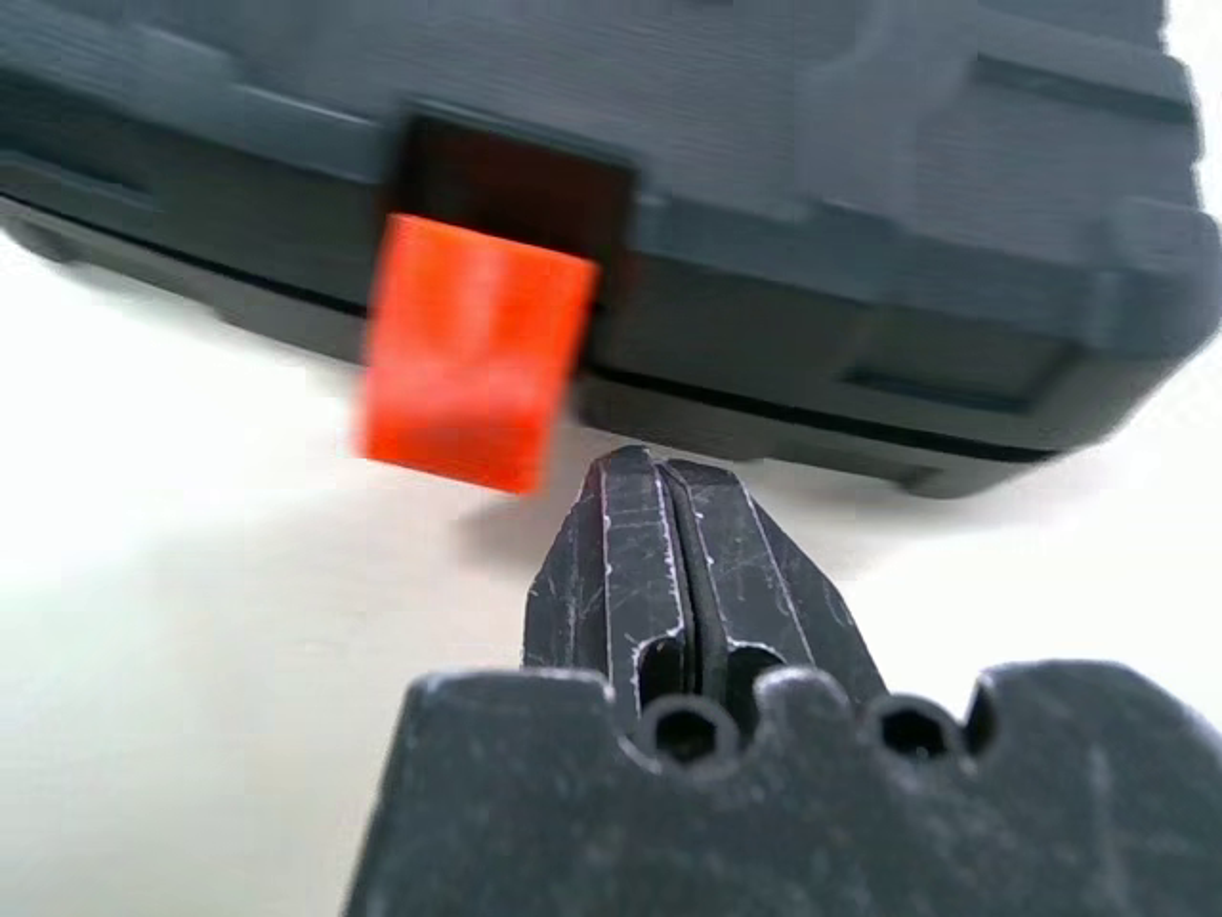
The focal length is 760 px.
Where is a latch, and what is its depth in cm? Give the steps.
Location: (478, 354)
Edges: (438, 474), (495, 238)
Size in the image = √((495 - 438)² + (474 - 238)²) = 243 px
Real size ≈ 3.2 cm
Distance from the camera = focal length · real size / size in the image = 760 · 3.2 / 243 = 10.0 cm
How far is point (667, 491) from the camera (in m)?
0.08
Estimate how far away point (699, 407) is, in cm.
12.3
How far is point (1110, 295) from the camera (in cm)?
10.1
